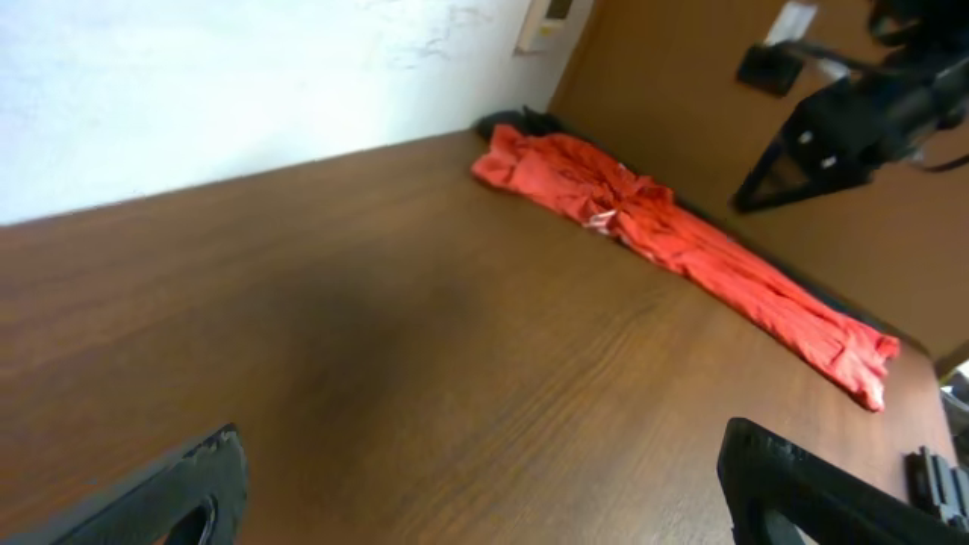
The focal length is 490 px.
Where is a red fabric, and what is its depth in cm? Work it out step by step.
Location: (553, 168)
Endpoints: (493, 135), (885, 368)
Size in the image = sqrt((885 - 493)**2 + (368 - 135)**2) = 456 px
Real size ~ 67.7 cm
Distance from the camera = focal length * real size / size in the image = 490 * 67.7 / 456 = 72.7 cm
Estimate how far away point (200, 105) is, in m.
0.451
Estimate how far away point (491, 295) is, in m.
0.523
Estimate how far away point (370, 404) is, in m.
0.375
